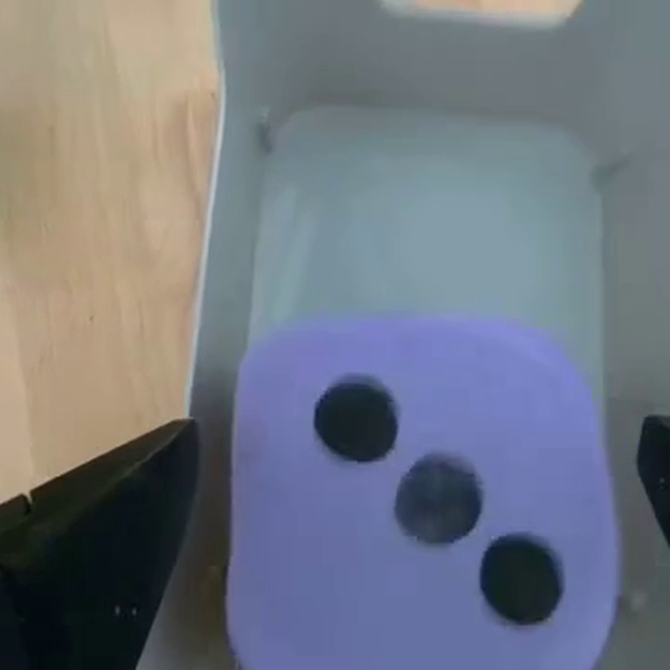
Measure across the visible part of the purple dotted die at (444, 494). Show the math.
Actual span: about 7.8 cm
Endpoints: (233, 494), (611, 494)
Span in pixels = 611 - 233 = 378 px
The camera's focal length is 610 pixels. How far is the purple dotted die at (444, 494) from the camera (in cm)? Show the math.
Depth = focal length * actual span / span in pixels = 610 * 7.8 / 378 = 12.6 cm
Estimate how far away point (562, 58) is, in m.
0.20
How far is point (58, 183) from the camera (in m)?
0.21
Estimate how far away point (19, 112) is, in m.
0.21
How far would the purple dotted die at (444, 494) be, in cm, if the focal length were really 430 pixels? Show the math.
Depth = focal length * actual span / span in pixels = 430 * 7.8 / 378 = 8.9 cm
